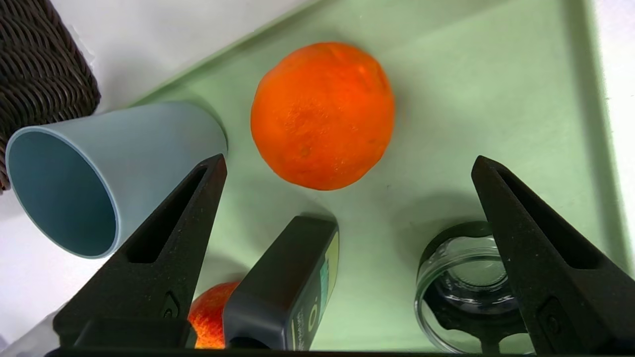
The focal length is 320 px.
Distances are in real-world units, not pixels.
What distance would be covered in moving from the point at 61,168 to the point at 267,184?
127 mm

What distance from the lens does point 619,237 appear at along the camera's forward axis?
0.184 metres

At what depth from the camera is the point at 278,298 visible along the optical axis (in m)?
0.159

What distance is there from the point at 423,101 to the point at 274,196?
0.129m

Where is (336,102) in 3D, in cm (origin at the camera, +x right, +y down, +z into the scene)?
(0.7, -3.5, 14.2)

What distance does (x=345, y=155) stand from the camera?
149 mm

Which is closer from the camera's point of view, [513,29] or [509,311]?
[513,29]

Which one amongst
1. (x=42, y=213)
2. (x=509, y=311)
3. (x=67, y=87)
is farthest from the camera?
(x=67, y=87)

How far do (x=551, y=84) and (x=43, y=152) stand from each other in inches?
10.71

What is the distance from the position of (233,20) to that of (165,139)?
0.309 feet

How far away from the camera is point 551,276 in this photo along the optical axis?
3.15 inches

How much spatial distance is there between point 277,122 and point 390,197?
0.108 metres

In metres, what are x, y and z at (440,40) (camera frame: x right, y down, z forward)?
(0.068, -0.080, 0.182)

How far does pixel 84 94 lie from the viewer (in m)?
0.246

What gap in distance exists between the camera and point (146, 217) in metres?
0.168

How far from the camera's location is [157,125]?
0.183 meters

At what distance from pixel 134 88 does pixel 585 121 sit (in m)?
0.308

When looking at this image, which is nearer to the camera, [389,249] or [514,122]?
[514,122]

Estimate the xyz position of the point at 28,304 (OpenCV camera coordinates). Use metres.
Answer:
(-0.410, 0.172, 0.450)

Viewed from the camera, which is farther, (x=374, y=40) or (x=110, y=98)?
(x=110, y=98)

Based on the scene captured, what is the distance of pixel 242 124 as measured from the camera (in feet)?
0.792

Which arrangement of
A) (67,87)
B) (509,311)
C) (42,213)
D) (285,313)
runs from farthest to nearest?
(67,87) → (509,311) → (42,213) → (285,313)

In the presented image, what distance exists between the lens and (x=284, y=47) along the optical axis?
212mm
